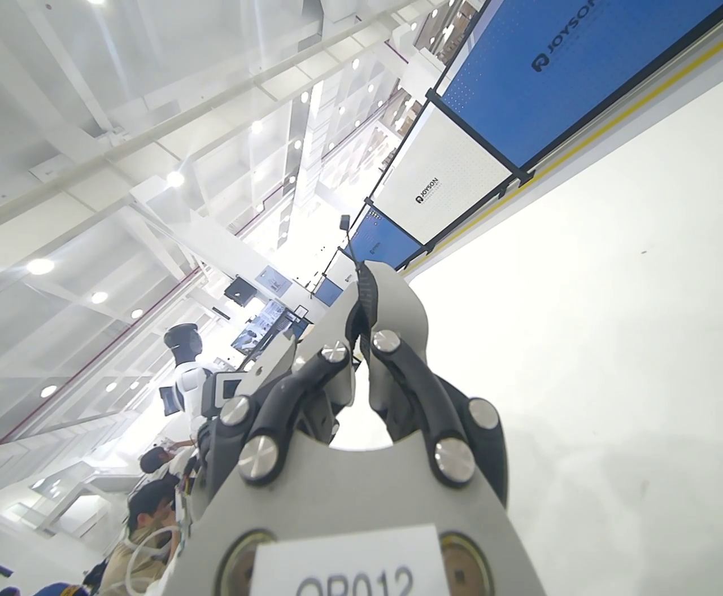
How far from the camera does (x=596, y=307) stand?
0.710 ft

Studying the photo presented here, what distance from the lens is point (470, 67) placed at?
5.715 feet

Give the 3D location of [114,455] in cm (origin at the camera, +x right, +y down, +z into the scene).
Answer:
(-572.8, 390.7, 563.3)

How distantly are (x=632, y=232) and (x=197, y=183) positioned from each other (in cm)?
648.2

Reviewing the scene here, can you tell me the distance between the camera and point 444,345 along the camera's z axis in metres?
0.381

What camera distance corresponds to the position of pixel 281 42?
5.336m

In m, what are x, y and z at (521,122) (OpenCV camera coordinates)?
(1.102, -1.144, 1.815)

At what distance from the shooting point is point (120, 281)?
5.309 meters

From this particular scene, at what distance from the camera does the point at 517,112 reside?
5.860ft

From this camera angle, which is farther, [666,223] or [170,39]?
[170,39]

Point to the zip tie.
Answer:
[349,244]

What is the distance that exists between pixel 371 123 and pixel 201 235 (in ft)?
18.485

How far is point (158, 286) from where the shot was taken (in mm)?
6191

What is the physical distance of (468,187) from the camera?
232.0 centimetres

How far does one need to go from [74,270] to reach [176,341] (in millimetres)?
5169

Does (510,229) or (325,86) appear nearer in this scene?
(510,229)

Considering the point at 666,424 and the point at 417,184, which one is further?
the point at 417,184

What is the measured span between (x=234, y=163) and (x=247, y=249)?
96.35 inches
